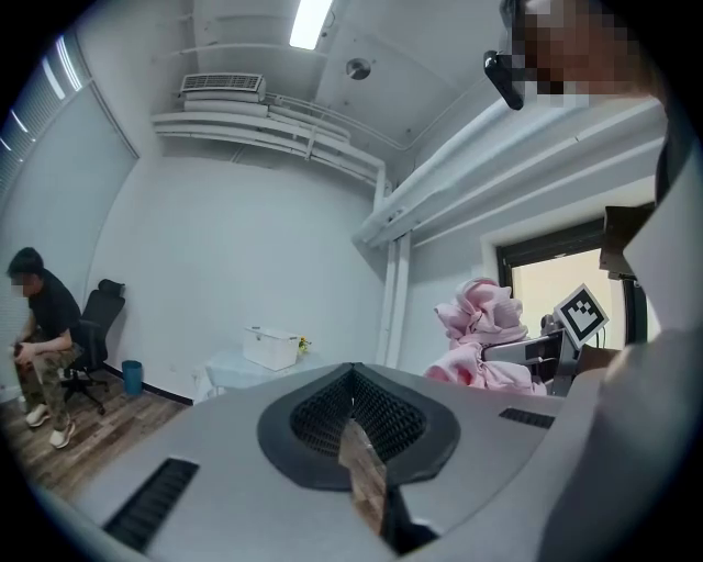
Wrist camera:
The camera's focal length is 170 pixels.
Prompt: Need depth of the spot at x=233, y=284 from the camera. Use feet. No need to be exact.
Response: Roughly 4ft.

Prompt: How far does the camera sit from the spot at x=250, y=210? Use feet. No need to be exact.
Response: Roughly 5ft.

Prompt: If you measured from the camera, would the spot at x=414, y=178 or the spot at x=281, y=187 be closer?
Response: The spot at x=414, y=178.

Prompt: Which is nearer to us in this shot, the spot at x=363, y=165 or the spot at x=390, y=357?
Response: The spot at x=390, y=357.

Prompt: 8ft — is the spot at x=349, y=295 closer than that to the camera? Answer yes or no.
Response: Yes.

